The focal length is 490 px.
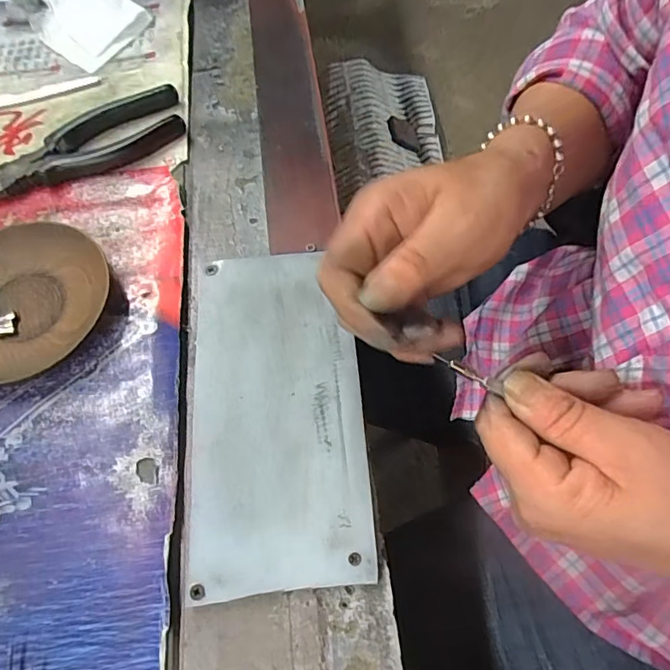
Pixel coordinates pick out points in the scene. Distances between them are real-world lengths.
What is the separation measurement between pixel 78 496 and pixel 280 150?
273 mm

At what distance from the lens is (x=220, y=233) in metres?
0.343

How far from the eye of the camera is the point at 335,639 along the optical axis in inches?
8.65

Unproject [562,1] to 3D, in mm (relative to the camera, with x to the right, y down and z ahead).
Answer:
(701, -1025, 1708)

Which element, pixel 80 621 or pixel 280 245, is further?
pixel 280 245

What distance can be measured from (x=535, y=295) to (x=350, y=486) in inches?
9.07

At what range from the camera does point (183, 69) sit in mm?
421

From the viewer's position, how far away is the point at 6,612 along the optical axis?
22.4 centimetres

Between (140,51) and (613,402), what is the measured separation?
44.5cm

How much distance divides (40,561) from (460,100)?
1.457 metres

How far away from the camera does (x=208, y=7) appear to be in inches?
18.26

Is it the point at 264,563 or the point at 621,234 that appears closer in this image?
the point at 264,563

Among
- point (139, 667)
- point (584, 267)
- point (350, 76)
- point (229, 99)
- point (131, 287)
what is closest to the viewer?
point (139, 667)

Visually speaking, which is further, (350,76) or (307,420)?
(350,76)

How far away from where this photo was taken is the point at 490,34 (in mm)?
1577

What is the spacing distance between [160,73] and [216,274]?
0.214 m

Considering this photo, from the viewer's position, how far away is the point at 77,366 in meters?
0.292

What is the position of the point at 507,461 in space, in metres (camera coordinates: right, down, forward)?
(0.074, 0.056, 0.213)

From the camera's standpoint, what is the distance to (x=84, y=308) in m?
0.302

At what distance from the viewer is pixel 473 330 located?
391 millimetres

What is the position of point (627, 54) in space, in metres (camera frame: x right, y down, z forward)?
(0.173, -0.165, 0.326)

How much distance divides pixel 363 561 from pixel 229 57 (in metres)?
0.407

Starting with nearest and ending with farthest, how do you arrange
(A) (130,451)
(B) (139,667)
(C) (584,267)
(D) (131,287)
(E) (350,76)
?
(B) (139,667)
(A) (130,451)
(D) (131,287)
(C) (584,267)
(E) (350,76)
